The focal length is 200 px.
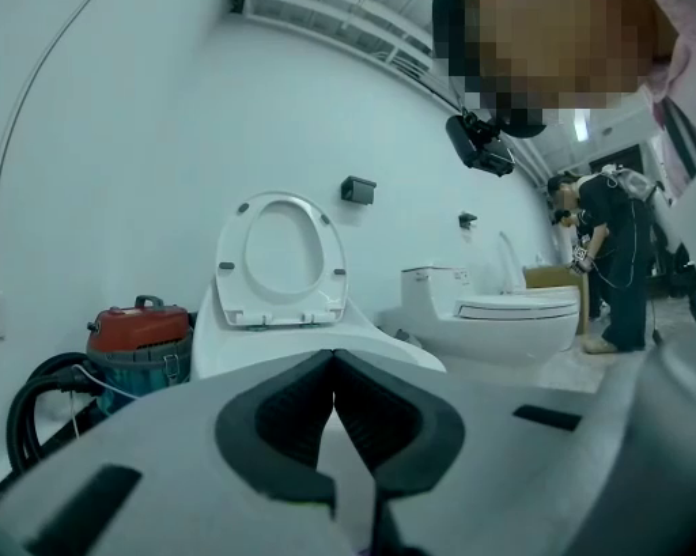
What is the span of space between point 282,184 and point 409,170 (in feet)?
3.139

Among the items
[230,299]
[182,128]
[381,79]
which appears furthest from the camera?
[381,79]

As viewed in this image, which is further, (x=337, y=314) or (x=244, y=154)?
(x=244, y=154)

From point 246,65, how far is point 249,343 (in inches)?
61.30

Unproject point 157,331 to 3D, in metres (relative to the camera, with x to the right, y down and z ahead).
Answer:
(-0.467, 0.148, 0.389)

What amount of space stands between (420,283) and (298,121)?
1.095 metres

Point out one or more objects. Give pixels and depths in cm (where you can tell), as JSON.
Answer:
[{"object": "red vacuum cleaner", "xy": [142, 332]}, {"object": "black hose", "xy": [19, 416]}, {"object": "toilet seat", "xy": [279, 261], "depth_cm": 55.8}]

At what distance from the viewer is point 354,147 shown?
3.690ft

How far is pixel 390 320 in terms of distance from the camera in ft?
3.508

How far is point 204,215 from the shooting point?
0.730 m

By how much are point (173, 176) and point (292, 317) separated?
83.8 centimetres

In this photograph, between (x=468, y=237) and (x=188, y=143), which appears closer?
(x=188, y=143)

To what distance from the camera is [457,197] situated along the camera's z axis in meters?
1.631

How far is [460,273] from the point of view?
1.022 m

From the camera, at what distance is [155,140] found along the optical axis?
1.932 feet

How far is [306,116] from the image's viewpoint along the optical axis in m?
0.977

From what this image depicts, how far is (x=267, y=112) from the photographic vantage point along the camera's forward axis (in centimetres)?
86.2

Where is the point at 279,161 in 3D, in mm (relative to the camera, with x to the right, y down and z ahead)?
(-344, -589, 898)
